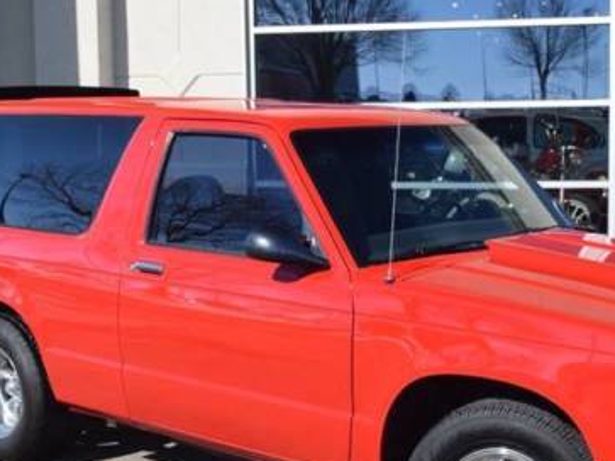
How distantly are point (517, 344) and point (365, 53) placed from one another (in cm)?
932

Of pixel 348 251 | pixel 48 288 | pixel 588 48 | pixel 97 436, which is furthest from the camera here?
pixel 588 48

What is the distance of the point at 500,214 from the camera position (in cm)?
526

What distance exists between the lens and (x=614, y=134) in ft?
39.9

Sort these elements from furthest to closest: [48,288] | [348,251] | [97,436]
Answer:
[97,436] > [48,288] > [348,251]

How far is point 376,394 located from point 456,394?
298mm

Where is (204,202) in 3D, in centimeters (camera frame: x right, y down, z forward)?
(-44, -12, 516)

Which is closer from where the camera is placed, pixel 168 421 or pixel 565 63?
pixel 168 421

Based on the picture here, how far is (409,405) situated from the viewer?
4.44 metres

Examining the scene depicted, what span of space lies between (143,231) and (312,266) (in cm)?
101

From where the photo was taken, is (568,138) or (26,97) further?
(568,138)

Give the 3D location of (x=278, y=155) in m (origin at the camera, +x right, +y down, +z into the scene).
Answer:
(-0.12, -0.30, 4.87)

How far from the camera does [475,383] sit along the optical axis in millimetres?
4286

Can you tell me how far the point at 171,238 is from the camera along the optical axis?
17.0 feet

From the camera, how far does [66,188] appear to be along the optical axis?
5.73 metres

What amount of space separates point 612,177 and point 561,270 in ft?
26.4

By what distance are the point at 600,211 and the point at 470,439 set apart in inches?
339

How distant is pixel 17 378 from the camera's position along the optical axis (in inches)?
234

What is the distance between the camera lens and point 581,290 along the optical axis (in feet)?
14.1

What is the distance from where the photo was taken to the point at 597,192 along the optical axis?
488 inches

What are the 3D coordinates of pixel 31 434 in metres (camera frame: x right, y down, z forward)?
(-1.36, 1.01, 5.94)

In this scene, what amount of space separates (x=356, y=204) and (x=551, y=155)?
816cm

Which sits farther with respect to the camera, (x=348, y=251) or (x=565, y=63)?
(x=565, y=63)
